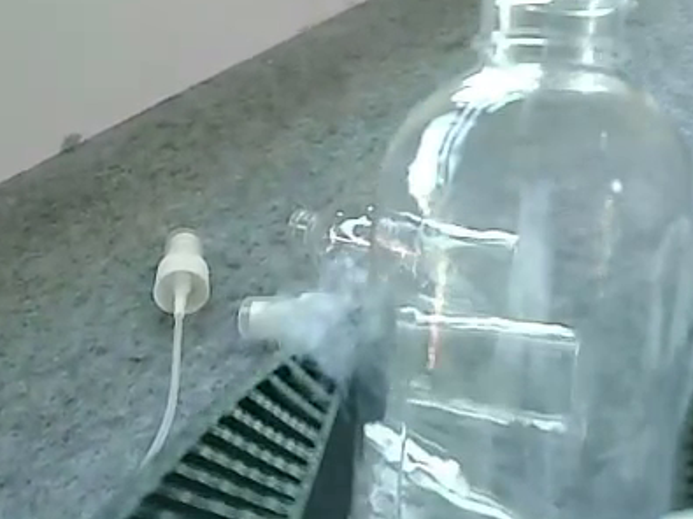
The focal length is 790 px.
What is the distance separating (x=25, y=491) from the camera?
291 millimetres

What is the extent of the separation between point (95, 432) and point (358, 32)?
36.1cm

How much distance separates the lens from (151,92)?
52.3 centimetres

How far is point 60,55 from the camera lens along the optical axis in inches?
18.80

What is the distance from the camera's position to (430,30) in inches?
21.50

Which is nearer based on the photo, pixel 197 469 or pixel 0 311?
pixel 197 469

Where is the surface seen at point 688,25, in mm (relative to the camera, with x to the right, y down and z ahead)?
(216, -148, 477)

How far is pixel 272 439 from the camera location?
0.349 feet

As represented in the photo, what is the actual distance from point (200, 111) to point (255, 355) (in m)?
0.24

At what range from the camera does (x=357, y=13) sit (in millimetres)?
600

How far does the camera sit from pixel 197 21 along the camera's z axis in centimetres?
52.7

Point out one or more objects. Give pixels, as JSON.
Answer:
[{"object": "clear bottle", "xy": [534, 220]}]

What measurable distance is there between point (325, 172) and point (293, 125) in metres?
0.06

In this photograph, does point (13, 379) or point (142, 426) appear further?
point (13, 379)

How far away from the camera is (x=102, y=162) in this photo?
0.48 meters

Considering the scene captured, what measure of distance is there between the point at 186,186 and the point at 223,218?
1.77 inches

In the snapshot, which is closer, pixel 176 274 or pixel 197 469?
pixel 197 469

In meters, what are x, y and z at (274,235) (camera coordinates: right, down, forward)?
(-0.034, -0.011, 0.382)
